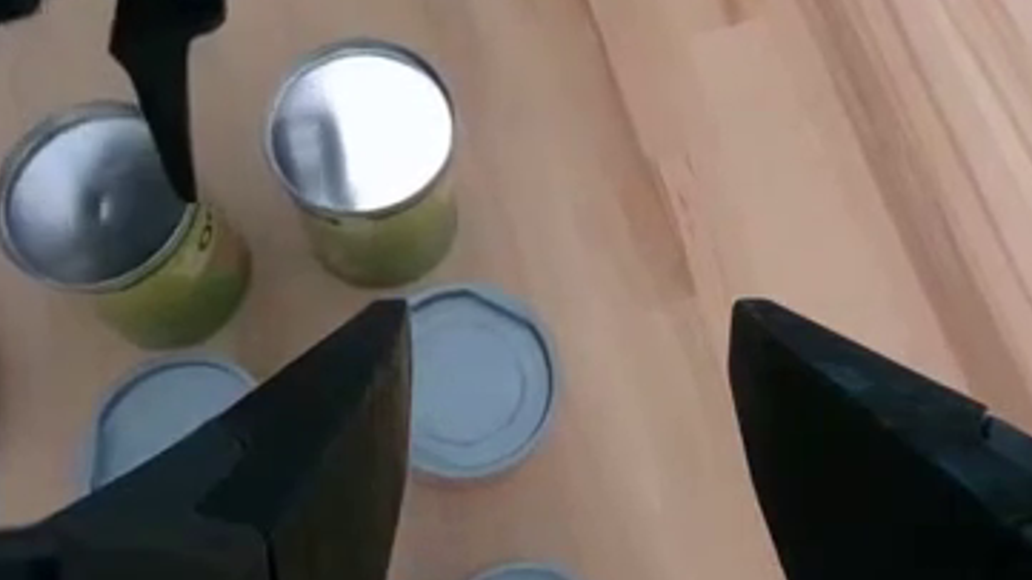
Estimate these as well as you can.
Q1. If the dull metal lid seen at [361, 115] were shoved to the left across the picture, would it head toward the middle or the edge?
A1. the edge

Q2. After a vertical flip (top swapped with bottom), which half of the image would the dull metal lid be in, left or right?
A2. left

